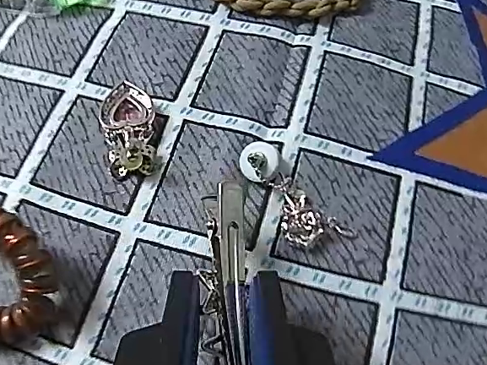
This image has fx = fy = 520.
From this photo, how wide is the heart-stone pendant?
0.017 m
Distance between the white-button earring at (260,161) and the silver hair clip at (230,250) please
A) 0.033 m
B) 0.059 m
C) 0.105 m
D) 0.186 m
A
